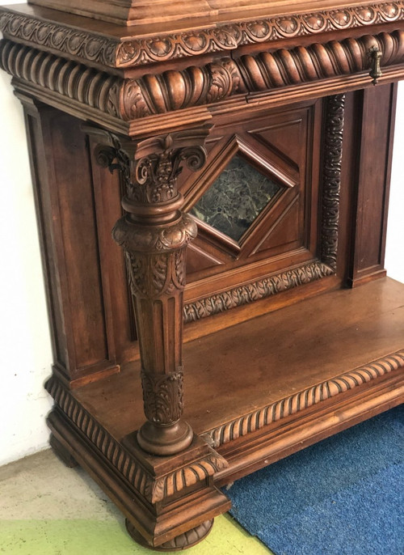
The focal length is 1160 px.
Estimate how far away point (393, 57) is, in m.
2.25
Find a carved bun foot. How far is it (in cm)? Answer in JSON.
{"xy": [175, 541], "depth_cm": 235.1}
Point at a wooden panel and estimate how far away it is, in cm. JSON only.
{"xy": [69, 243], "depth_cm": 245.9}
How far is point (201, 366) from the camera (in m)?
2.63
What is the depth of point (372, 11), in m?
2.18
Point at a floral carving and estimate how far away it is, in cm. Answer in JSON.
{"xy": [332, 179], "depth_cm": 281.6}
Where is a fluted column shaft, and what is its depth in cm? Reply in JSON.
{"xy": [157, 271], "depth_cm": 211.2}
